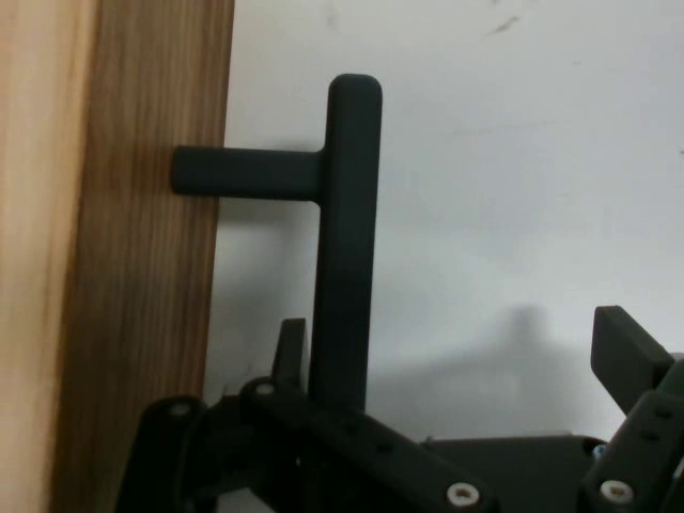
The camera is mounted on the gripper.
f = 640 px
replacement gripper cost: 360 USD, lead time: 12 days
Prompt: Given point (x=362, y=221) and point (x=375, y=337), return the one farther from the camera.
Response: point (x=375, y=337)

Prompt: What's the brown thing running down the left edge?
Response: A piece of wood

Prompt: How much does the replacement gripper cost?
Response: The replacement gripper costs 360 USD.

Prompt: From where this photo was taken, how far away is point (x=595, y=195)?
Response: about 23.0 cm

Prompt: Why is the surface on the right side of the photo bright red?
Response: It isn't red, it's whitish.

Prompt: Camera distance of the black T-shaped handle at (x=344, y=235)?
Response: about 16.5 cm

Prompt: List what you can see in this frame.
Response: A black T-shaped bar, a strip of wood, a whitish surface and black gripper parts.

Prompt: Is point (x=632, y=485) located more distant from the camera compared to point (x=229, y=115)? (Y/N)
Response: N

